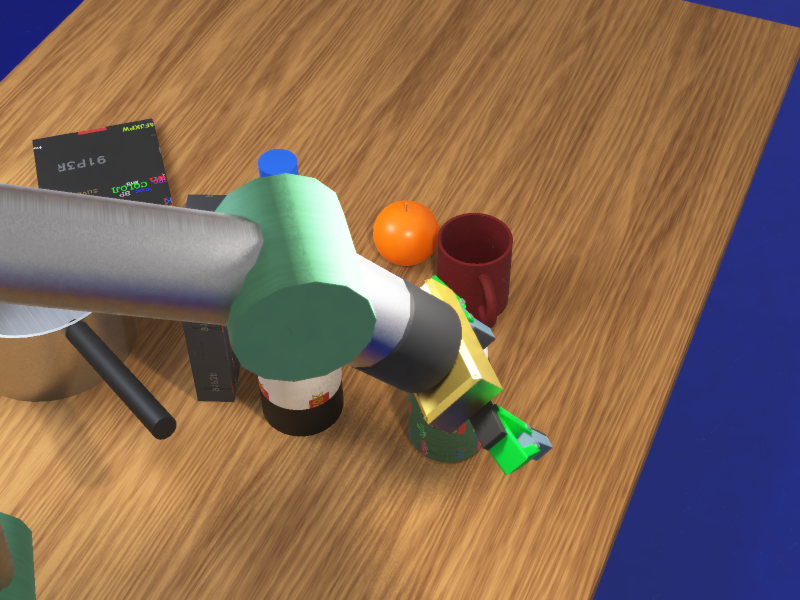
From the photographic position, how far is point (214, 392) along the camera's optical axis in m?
1.203

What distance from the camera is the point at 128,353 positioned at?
49.29 inches

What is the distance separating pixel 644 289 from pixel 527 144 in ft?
0.806

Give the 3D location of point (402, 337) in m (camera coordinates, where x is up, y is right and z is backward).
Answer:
(-0.022, 0.001, -0.759)

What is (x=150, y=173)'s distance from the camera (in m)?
1.407

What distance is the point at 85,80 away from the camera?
1.541m

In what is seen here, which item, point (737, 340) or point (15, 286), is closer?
point (15, 286)

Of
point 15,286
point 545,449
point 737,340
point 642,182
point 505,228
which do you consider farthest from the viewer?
point 737,340

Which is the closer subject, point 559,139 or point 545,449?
point 545,449

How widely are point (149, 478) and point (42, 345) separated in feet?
0.500

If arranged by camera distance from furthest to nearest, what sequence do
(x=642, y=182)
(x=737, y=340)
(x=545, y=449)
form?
(x=737, y=340)
(x=642, y=182)
(x=545, y=449)

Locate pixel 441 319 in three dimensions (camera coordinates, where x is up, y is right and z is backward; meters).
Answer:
(-0.012, 0.025, -0.782)

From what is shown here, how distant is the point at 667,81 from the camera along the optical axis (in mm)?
1530

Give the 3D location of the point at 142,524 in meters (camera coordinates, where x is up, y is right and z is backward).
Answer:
(-0.195, -0.224, -1.125)

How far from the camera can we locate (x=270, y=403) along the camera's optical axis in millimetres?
1166

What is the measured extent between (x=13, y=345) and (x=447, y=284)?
40.6cm

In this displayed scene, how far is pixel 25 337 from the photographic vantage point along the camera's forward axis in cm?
114.5

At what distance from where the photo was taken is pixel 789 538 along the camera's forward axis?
2092mm

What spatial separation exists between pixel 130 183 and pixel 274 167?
45.6 centimetres

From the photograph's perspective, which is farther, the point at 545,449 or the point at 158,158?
the point at 158,158

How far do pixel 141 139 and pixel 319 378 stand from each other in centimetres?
45.4

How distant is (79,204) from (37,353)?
53.0 centimetres

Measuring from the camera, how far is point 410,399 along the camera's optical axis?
1.131m
